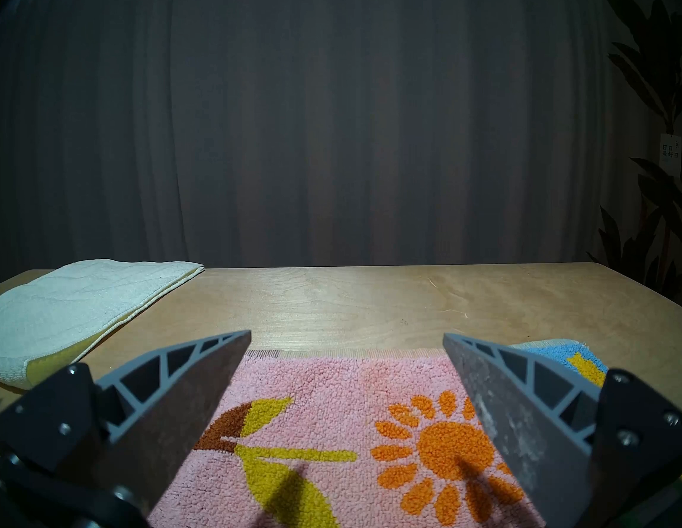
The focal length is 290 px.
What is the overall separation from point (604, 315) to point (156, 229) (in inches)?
50.11

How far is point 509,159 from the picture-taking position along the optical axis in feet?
2.898

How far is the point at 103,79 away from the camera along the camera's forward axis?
86.5cm

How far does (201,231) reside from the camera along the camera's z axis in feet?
3.402

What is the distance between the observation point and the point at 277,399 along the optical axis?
19.6cm

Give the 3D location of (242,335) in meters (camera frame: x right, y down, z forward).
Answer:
(-0.036, 0.026, 0.104)

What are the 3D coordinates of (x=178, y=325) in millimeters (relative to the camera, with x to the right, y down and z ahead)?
(-186, 70, 318)

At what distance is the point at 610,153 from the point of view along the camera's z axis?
2.754 feet

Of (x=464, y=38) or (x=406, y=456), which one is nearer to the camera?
(x=406, y=456)

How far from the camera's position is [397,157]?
2.975 feet

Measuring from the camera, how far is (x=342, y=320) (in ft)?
1.058

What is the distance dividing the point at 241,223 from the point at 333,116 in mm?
486

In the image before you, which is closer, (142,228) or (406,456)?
(406,456)

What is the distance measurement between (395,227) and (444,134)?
33.9 centimetres

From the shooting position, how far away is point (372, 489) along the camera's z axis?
136mm

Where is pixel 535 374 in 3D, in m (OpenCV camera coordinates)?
(0.053, 0.030, 0.072)

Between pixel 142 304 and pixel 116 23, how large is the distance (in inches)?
47.26

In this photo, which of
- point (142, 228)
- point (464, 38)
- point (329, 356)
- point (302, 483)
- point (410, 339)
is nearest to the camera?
point (302, 483)

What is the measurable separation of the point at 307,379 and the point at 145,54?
1.236 metres

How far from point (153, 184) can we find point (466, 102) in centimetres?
111.5

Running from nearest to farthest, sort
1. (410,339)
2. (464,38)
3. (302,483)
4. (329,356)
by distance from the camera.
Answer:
(302,483)
(329,356)
(410,339)
(464,38)

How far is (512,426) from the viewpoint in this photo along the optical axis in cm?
6.7

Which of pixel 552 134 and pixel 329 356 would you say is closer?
pixel 329 356
